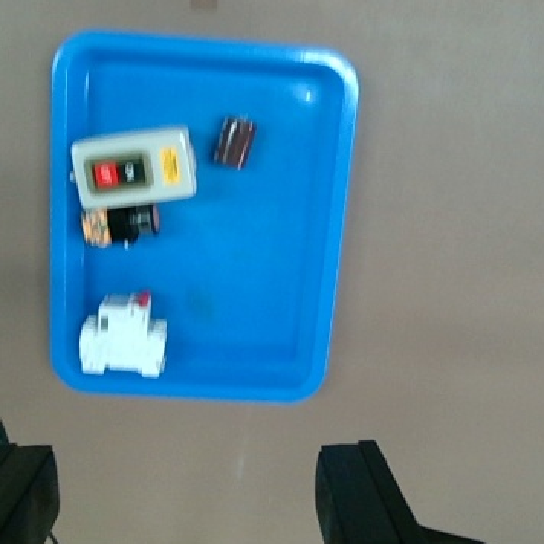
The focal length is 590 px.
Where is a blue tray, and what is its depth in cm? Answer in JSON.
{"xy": [239, 268], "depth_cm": 57.6}
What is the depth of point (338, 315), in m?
0.591
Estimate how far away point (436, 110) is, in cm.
54.3
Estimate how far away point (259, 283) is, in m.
0.581
